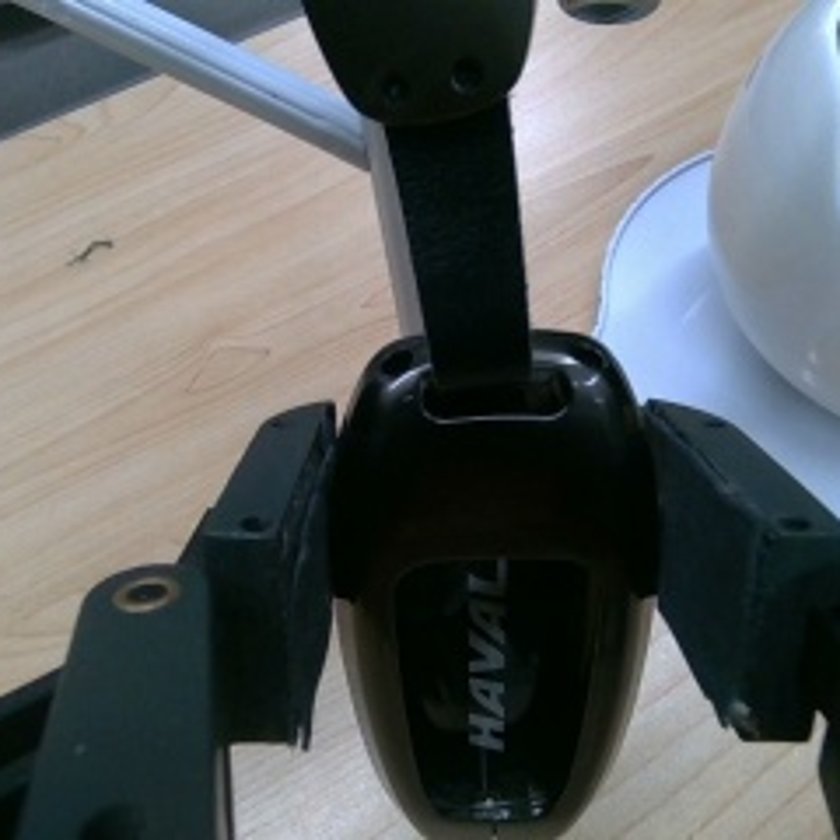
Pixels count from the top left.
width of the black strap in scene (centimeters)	1.2
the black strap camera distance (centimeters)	7.6
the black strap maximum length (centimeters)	3.0
